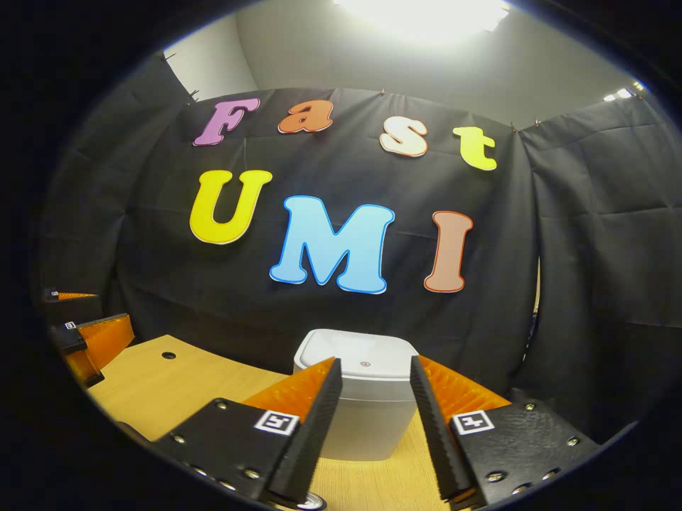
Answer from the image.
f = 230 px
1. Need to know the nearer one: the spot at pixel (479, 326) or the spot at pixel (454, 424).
The spot at pixel (454, 424)
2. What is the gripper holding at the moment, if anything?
Nothing; it's open and empty.
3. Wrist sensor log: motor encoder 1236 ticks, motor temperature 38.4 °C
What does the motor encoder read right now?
1236 ticks
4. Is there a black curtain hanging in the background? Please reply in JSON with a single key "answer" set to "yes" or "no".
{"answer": "yes"}
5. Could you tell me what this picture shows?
A fisheye view from a gripper with black and orange fingers shows a white bin on a light wooden surface, in front of a black curtain with colourful letters spelling "Fast UMI".
